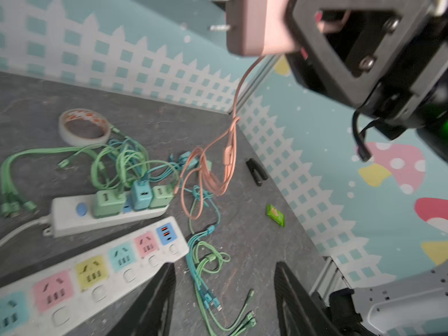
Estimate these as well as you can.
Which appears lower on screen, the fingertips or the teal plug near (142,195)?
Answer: The fingertips are lower in the photo.
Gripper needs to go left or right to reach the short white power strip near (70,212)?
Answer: Left, as far as I can tell.
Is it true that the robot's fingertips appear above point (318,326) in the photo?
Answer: Yes.
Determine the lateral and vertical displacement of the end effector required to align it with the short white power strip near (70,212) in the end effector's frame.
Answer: You'd move 9.3 inches left and 4.2 inches down.
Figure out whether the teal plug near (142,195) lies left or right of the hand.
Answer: left
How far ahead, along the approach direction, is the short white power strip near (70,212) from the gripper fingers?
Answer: 6.7 inches from the fingertips.
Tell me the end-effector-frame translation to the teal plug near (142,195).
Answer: Move 5.5 inches left, 4.2 inches down and 8.4 inches forward.
